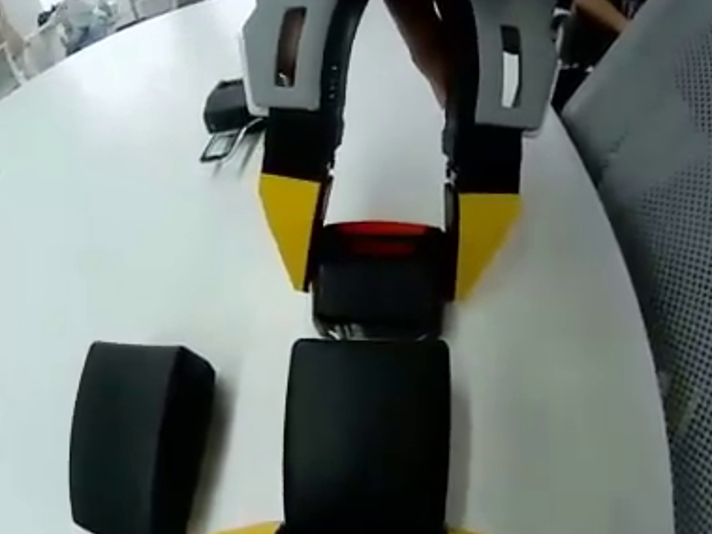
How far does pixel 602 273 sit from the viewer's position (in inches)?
6.71

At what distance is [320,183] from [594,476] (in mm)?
151

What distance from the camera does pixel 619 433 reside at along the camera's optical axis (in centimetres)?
12.7

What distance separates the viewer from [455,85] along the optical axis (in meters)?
0.132

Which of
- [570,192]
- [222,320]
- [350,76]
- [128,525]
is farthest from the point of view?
[350,76]

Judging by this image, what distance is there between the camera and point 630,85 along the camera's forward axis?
0.642ft

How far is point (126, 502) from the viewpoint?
0.103 m

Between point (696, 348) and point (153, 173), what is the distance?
324 mm

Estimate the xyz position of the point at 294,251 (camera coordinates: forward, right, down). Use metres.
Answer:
(0.155, -0.024, -0.006)

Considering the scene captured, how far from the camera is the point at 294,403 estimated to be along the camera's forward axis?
114mm

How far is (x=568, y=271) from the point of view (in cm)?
17.2

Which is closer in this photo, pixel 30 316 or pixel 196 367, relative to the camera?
pixel 196 367

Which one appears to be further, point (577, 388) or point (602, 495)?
point (577, 388)

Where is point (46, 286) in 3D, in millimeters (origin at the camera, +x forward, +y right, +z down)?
(196, -192, 2)

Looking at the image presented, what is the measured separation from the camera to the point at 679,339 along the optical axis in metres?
0.145

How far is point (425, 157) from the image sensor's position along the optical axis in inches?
8.70

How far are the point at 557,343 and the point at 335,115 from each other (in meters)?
0.125

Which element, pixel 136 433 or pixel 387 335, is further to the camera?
pixel 387 335

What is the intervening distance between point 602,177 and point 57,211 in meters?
0.377

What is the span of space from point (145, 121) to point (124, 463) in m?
0.275

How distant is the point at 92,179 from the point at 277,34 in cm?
21.3

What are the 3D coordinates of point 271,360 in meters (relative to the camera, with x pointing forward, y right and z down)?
(0.157, -0.035, 0.037)

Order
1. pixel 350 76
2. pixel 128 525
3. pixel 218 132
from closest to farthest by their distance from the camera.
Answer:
pixel 128 525
pixel 218 132
pixel 350 76
